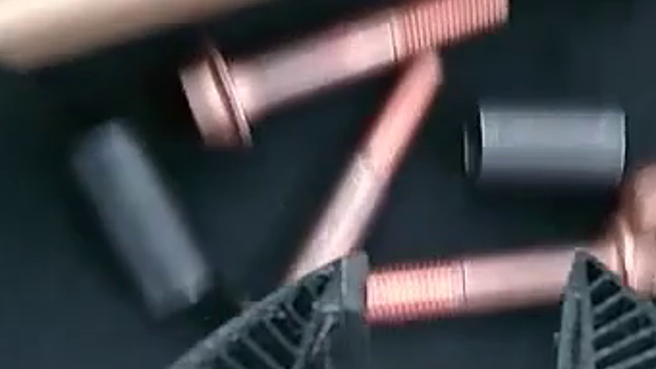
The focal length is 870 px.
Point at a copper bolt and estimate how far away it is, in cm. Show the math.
Pixel: (230, 95)
Edges: (192, 106), (505, 19)
Size in pixels = √((505 − 192)² + (106 − 19)²) = 325 px
Actual size ≈ 7.4 cm
Distance from the camera = focal length × actual size ÷ size in pixels = 870 × 7.4 ÷ 325 = 19.8 cm
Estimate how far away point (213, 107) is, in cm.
18.0
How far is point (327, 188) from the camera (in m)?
0.191
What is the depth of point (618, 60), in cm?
20.7
